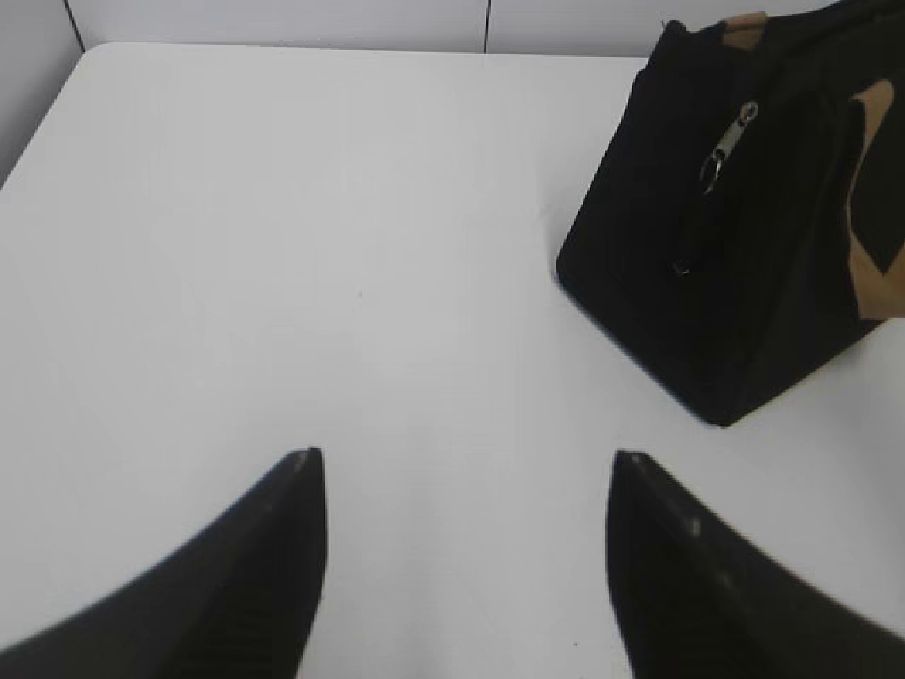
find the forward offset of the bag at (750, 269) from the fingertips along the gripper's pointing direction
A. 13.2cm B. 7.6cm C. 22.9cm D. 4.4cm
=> C
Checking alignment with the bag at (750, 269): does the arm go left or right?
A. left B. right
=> B
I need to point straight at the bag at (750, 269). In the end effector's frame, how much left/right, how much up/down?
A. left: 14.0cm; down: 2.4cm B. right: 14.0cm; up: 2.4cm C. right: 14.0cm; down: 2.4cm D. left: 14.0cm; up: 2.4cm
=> C
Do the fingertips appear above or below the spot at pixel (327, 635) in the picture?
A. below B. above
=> B
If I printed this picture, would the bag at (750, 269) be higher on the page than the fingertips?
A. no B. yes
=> B
